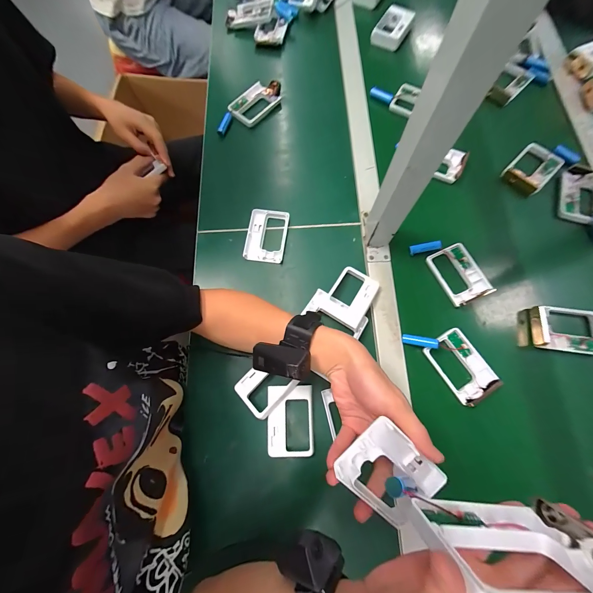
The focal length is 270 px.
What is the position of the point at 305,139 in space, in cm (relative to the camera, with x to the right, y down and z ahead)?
(1.9, -32.8, 55.6)

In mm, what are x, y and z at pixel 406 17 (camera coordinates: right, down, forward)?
(250, -634, 605)

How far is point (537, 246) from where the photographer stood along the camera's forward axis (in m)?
0.49

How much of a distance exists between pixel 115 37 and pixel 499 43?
4.541 ft

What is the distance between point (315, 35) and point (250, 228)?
1.769 ft

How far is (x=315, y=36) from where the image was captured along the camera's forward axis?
63.1 centimetres

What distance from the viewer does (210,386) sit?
0.41 meters

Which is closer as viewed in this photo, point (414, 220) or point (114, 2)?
point (414, 220)

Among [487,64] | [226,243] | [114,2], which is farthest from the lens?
[114,2]

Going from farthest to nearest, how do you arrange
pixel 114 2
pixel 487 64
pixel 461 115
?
pixel 114 2 > pixel 461 115 > pixel 487 64

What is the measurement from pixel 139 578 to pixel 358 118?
713 millimetres

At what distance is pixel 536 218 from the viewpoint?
494 millimetres

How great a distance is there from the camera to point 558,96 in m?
0.56

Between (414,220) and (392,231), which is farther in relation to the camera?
(414,220)

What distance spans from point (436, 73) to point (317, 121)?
40.5 cm

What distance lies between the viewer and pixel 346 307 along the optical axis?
41.8 centimetres

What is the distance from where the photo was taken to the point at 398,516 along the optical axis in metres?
0.25

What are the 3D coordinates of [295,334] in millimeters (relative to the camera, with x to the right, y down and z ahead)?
(-1, 45, 315)

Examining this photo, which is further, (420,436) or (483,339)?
(483,339)

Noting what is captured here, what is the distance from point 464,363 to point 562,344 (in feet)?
0.50

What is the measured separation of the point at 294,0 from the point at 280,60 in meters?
0.16

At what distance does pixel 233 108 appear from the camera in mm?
558

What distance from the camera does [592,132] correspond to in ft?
1.75
